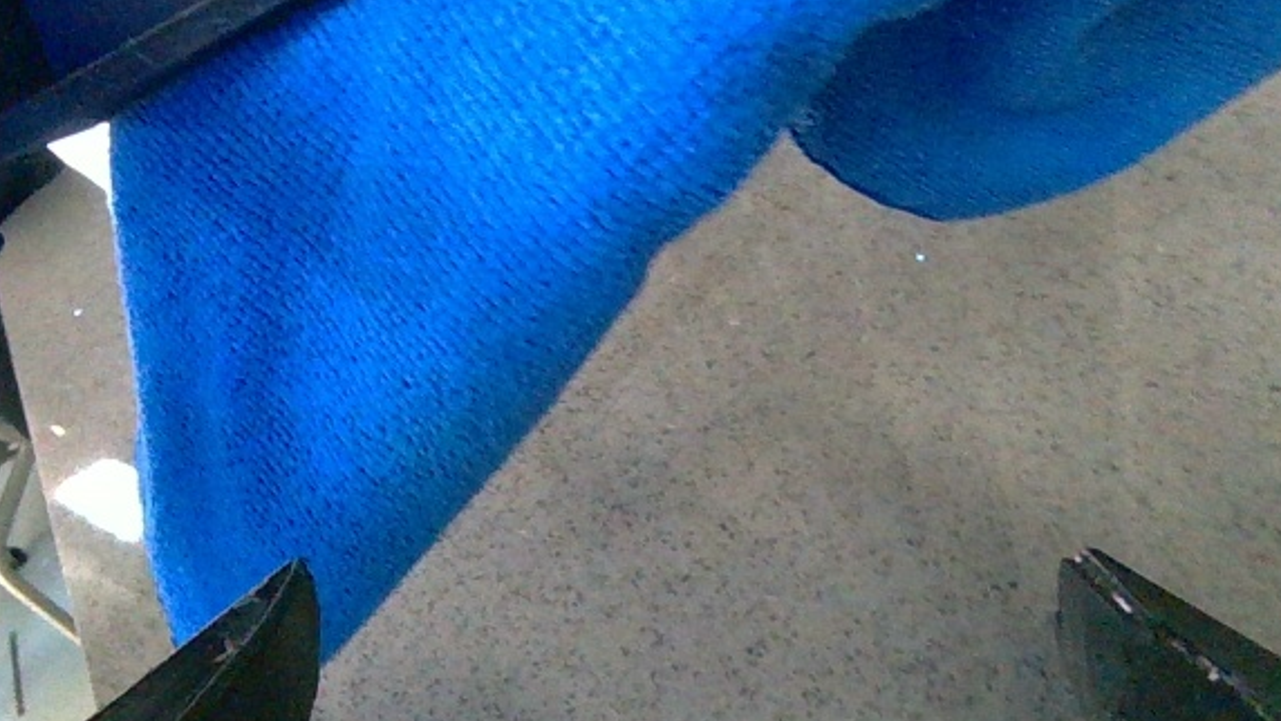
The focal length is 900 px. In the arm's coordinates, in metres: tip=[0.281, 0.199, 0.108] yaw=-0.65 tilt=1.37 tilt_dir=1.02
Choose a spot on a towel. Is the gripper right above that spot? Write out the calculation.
Towel: at (457, 166)
Where the gripper would land: below the image
Error right in the image: about -0.014 m
Error up in the image: about 0.048 m
Image right, in the arm's axes = (cos(yaw), sin(yaw)) = (cos(-0.65), sin(-0.65)) = (0.796, -0.605)
Image up, in the arm's axes = (-sin(yaw), cos(yaw)) = (0.605, 0.796)
Move = error right * image right + error up * image up = -0.014 * (0.796, -0.605) + 0.048 * (0.605, 0.796) = (0.018, 0.047) m
New position = tip + move = (0.281, 0.199) + (0.018, 0.047) = (0.299, 0.246) m
Distance to move = sqrt(0.018^2 + 0.047^2) = 0.050 m
Lined up (within 0.02 m)? 0.050 >= 0.02, so no
